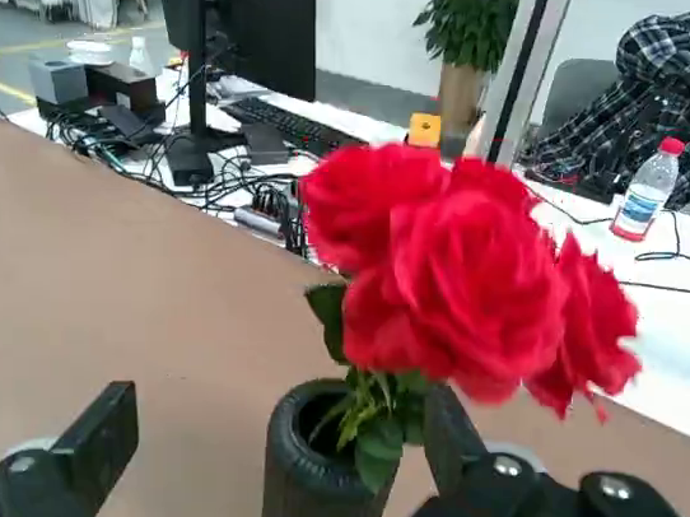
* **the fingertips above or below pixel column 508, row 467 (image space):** above
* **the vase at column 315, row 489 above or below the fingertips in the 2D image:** below
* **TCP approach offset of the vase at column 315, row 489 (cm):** 13.4
